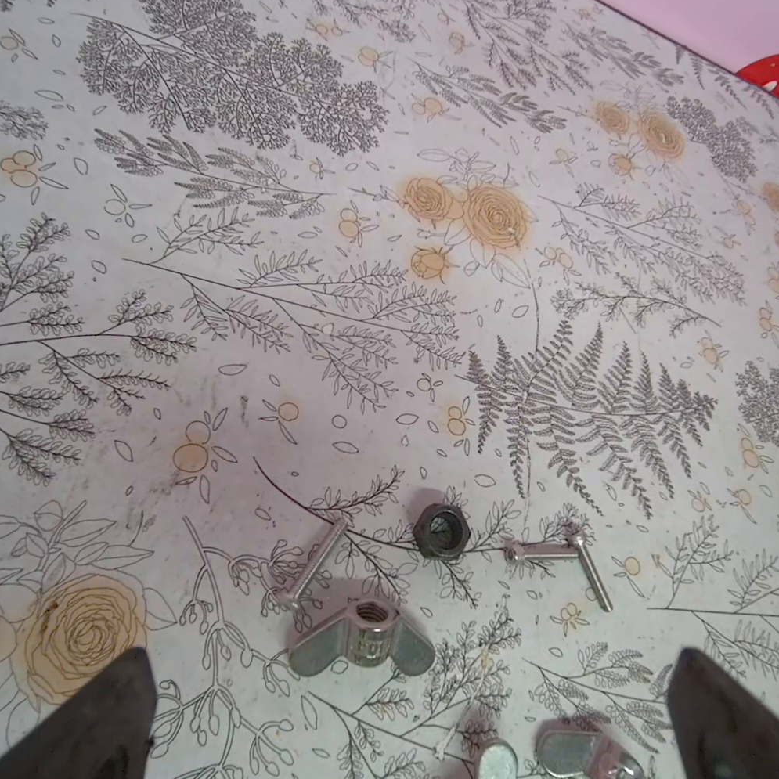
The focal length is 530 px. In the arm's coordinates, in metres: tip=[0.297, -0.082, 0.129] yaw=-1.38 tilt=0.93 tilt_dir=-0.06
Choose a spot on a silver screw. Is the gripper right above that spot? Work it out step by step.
Silver screw: pixel (288, 596)
Going straight down, the gripper lands at: (323, 646)
Offset right in the image ≈ -0.013 m
Offset up in the image ≈ 0.016 m
Image right, in the arm's axes = (cos(yaw), sin(yaw)) = (cos(-1.38), sin(-1.38)) = (0.190, -0.982)
Image up, in the arm's axes = (-sin(yaw), cos(yaw)) = (0.982, 0.190)
Move = offset right × image right + offset up × image up = -0.013 × (0.190, -0.982) + 0.016 × (0.982, 0.190) = (0.013, 0.016) m
Target = tip + move = (0.297, -0.082) + (0.013, 0.016) = (0.310, -0.066) m
Distance to move = √(0.013² + 0.016²) = 0.021 m
Lined up (within 0.02 m)? 0.021 ≥ 0.02, so no
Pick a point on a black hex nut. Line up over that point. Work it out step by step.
Black hex nut: pixel (445, 531)
Going straight down, the gripper lands at: (323, 646)
Offset right in the image ≈ 0.051 m
Offset up in the image ≈ 0.041 m
Image right, in the arm's axes = (cos(yaw), sin(yaw)) = (cos(-1.38), sin(-1.38)) = (0.190, -0.982)
Image up, in the arm's axes = (-sin(yaw), cos(yaw)) = (0.982, 0.190)
Move = offset right × image right + offset up × image up = 0.051 × (0.190, -0.982) + 0.041 × (0.982, 0.190) = (0.050, -0.042) m
Target = tip + move = (0.297, -0.082) + (0.050, -0.042) = (0.347, -0.124) m
Distance to move = √(0.050² + (-0.042)²) = 0.065 m
Lined up to begin with (within 0.02 m)? 0.065 ≥ 0.02, so no
